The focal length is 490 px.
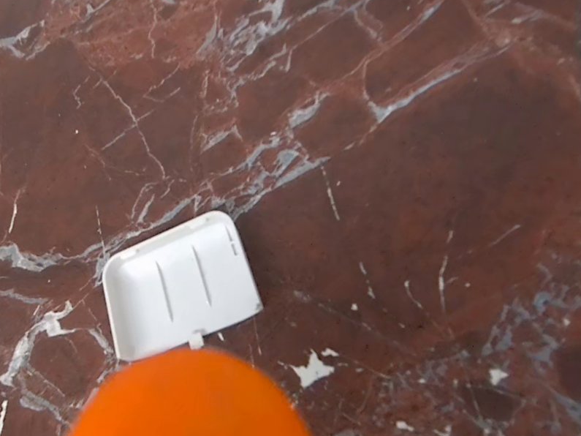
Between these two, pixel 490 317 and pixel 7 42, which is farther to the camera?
pixel 7 42

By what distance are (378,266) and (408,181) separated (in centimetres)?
3.1

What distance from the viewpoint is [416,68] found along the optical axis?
20.1 centimetres

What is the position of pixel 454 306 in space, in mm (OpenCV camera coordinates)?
(48, 26, 170)

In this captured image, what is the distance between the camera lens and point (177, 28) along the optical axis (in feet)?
0.75

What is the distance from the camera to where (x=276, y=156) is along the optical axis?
0.20 m

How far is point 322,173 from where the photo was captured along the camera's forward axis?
192 millimetres

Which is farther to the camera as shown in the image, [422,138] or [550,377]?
[422,138]

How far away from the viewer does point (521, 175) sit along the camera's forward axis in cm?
18.2

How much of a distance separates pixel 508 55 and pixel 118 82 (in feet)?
0.52

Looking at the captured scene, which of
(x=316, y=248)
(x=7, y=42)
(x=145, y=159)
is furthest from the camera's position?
(x=7, y=42)

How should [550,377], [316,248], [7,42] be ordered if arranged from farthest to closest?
1. [7,42]
2. [316,248]
3. [550,377]

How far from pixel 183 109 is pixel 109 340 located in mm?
97

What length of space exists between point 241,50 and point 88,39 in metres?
0.09

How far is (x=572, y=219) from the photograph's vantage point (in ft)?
0.57

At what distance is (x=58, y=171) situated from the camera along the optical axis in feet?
0.70

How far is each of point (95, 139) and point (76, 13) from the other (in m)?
0.08

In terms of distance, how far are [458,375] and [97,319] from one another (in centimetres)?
12.7

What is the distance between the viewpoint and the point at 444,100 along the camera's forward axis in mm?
195

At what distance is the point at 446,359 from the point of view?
16.5 centimetres

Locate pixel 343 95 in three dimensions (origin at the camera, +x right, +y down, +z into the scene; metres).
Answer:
(0.018, -0.044, 0.202)

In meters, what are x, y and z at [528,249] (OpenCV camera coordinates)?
(0.069, 0.009, 0.173)

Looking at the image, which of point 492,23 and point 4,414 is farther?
point 492,23
